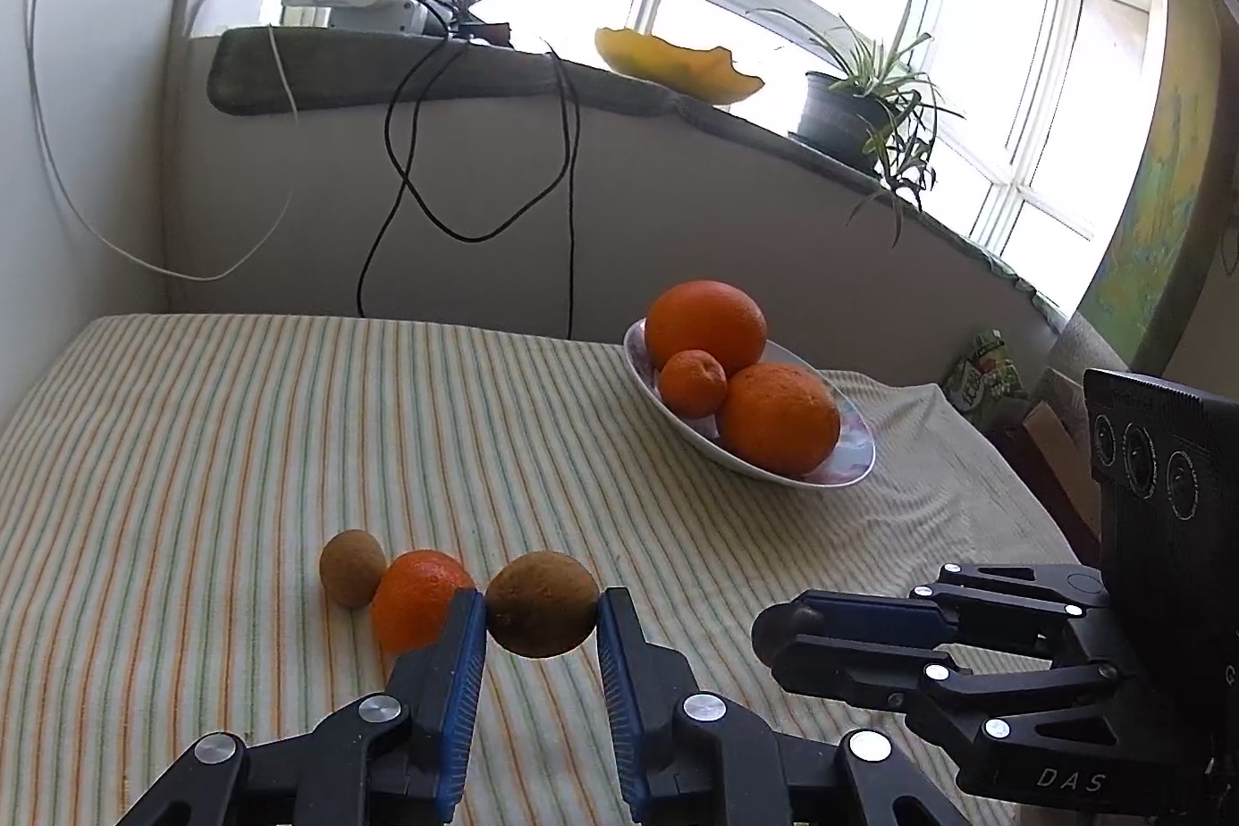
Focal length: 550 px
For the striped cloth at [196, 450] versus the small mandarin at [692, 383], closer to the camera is the striped cloth.
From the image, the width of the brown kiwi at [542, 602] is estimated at 25 mm.
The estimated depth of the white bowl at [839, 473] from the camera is 288 mm.
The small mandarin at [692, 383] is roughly 39 mm across.
